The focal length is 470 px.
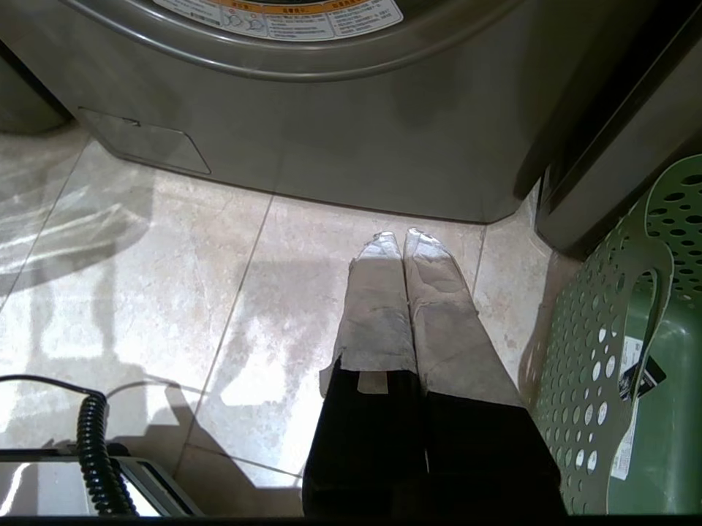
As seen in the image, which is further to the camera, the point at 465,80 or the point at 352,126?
the point at 352,126

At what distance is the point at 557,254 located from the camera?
69.2cm

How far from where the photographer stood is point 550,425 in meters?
0.499

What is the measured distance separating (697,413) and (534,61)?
0.516 m

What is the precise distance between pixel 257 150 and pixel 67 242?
0.347 metres

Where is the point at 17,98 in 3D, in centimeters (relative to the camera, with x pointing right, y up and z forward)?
(-49.1, 24.2, 70.3)

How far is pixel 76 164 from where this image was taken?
76.8 centimetres

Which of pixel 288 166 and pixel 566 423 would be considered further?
pixel 288 166

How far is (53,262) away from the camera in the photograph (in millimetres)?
715

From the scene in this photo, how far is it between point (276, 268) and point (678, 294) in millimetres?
560

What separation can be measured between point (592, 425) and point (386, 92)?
0.356 meters

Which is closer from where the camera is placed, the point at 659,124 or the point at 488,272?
the point at 659,124

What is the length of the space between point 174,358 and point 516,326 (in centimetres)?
48.1

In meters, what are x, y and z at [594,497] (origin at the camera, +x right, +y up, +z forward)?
(0.185, -0.178, 0.350)

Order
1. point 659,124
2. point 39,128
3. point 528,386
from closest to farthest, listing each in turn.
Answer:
point 659,124 → point 528,386 → point 39,128

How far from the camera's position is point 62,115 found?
0.762 meters

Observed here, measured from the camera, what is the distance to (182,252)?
0.715 metres

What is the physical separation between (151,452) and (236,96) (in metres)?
0.466

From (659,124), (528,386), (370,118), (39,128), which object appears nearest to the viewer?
(659,124)

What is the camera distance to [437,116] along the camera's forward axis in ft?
1.593

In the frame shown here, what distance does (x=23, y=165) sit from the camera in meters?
0.771

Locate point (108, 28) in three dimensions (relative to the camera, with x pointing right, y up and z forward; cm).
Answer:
(-23.8, 23.1, 46.8)

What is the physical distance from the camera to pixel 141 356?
2.186 ft
